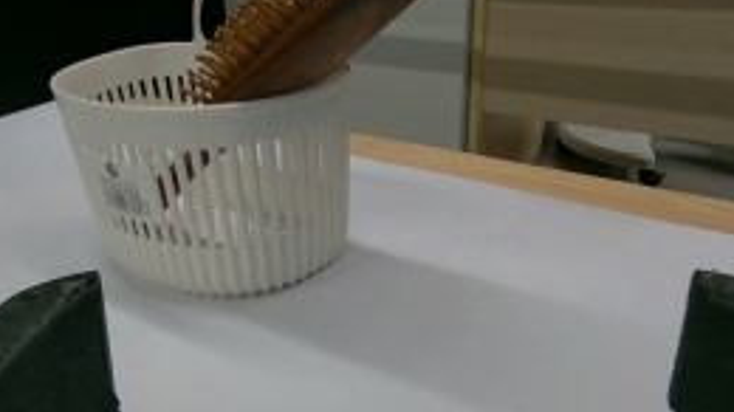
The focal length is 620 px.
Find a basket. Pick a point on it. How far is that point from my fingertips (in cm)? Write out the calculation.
Where the fingertips would meet: at (385, 292), depth ~ 11.2 cm
Basket: at (215, 182), depth ~ 27.6 cm
Forward = object depth - fingertip depth = 27.6 - 11.2 = 16.4 cm
Right of the fingertips ~ -6.3 cm
Down from the fingertips ~ -4.0 cm
Total distance = sqrt(forward**2 + right**2 + down**2) = sqrt(16.4**2 + (-6.3)**2 + (-4.0)**2) = 18.0 cm
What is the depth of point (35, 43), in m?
1.444
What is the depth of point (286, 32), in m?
0.235
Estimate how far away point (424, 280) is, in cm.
31.6
